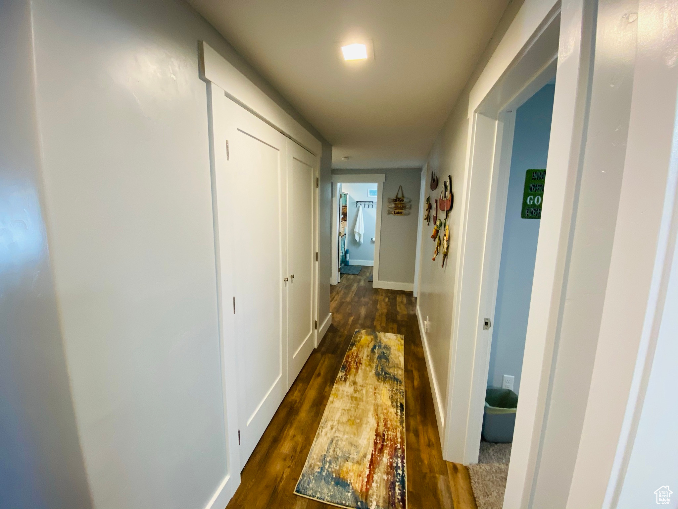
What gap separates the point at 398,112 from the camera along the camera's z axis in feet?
6.16

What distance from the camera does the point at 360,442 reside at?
5.41 ft

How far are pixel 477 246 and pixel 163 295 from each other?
1.42 m

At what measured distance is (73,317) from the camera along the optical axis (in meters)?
0.62

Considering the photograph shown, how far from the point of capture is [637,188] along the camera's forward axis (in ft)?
1.23

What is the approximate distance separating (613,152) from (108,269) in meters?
1.15

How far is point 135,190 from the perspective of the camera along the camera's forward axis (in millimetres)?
769

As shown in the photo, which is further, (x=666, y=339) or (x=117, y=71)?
(x=117, y=71)

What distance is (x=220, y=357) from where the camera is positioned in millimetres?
1209

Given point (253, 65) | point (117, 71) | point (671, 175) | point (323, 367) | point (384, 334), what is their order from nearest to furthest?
point (671, 175)
point (117, 71)
point (253, 65)
point (323, 367)
point (384, 334)

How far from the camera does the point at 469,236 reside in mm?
1331

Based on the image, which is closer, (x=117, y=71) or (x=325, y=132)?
(x=117, y=71)

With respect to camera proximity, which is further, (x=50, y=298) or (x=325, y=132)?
(x=325, y=132)

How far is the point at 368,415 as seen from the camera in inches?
74.3

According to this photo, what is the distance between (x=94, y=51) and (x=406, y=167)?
4377mm

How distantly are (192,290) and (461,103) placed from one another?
1.78m

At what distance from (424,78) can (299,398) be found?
236cm

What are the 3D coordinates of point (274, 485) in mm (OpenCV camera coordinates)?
(-349, 1257, 1385)

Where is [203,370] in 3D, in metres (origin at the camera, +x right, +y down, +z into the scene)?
(-0.58, 0.50, 1.10)

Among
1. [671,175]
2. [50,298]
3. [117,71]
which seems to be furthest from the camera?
[117,71]

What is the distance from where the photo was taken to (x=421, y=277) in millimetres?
3453

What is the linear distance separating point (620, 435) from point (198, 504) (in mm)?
1498

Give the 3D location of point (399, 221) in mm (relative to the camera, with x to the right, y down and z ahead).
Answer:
(1127, -615, 4746)
